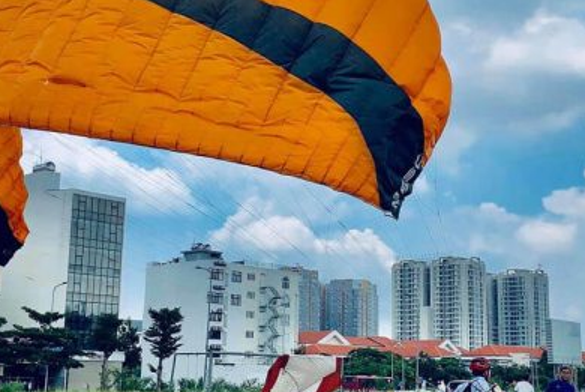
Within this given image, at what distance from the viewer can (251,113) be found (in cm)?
772

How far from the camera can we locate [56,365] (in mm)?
51166

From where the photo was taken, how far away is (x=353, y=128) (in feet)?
25.9

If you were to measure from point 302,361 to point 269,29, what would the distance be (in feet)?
60.8

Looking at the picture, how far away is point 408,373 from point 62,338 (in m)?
27.2

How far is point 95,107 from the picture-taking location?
7480 mm

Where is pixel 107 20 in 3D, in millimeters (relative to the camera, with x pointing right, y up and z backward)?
(-1609, 1534, -7551)

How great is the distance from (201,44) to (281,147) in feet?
3.79

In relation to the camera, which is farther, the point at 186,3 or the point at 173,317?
the point at 173,317

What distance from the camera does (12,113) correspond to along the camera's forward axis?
7287mm

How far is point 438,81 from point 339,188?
59.6 inches

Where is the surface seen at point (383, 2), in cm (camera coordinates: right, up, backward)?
(85, 181, -794)

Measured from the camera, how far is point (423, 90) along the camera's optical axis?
824 cm

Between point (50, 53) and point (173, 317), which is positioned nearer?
point (50, 53)

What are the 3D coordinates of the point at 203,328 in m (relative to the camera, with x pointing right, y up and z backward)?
(-8.06, -11.95, -80.61)

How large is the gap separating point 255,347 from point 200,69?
7479 centimetres

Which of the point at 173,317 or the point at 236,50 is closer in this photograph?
the point at 236,50

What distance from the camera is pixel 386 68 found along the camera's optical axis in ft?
26.0

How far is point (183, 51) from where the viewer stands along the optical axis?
7.59m

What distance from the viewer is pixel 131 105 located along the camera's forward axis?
297 inches

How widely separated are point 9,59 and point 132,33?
3.59 feet
